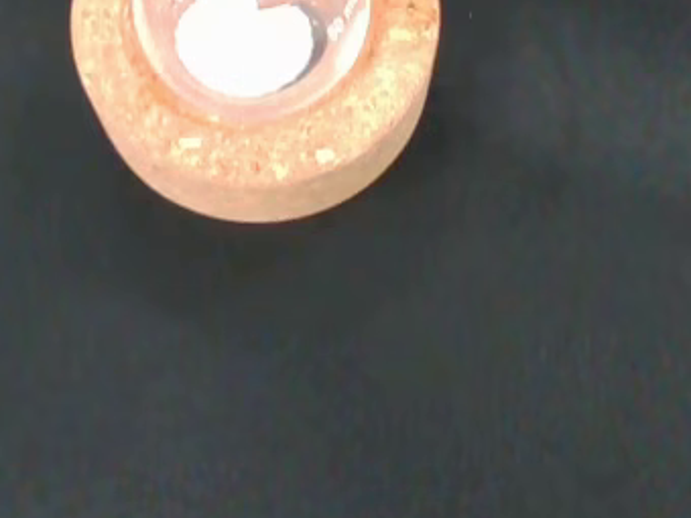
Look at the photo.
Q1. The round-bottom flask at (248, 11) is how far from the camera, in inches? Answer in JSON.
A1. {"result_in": 9.5}

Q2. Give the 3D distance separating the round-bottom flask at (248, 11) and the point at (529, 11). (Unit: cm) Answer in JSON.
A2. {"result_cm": 8.2}

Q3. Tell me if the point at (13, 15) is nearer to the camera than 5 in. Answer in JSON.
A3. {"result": false}

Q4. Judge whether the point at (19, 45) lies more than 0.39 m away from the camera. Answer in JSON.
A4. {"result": false}

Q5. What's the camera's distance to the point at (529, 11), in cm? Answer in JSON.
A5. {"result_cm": 29.4}

